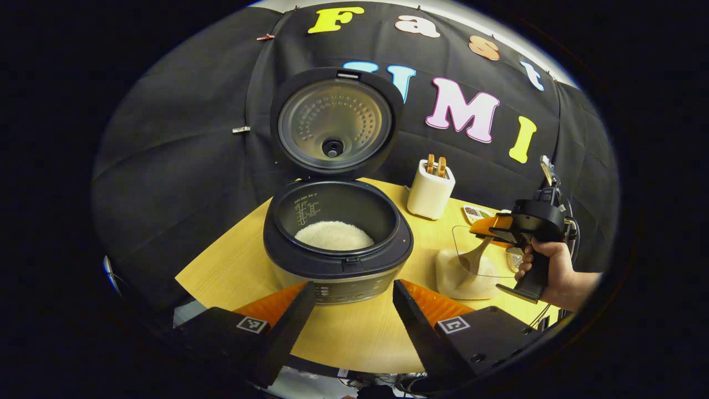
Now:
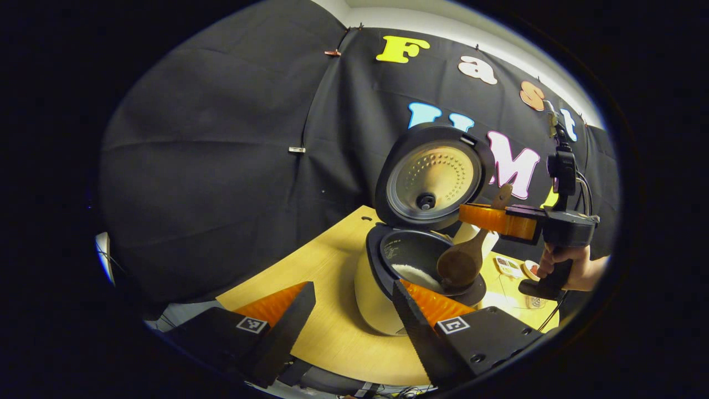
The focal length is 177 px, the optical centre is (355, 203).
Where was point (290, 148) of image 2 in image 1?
[234, 130]
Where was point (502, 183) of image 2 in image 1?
[458, 127]
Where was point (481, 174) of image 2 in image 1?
[388, 109]
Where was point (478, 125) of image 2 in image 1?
[421, 73]
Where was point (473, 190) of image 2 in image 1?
[387, 127]
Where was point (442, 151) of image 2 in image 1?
[329, 91]
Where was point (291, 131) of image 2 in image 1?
[232, 114]
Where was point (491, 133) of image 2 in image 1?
[437, 79]
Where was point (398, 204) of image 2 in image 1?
[302, 156]
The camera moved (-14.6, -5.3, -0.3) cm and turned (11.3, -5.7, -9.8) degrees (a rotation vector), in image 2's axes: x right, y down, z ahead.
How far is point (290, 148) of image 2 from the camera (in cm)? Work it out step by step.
Match in image 1: (234, 130)
Lens distortion: too large to triangulate
Depth by eye ≈ 80.5 cm
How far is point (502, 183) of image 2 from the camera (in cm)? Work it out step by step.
Match in image 1: (458, 127)
Lens distortion: too large to triangulate
Depth by eye ≈ 66.4 cm
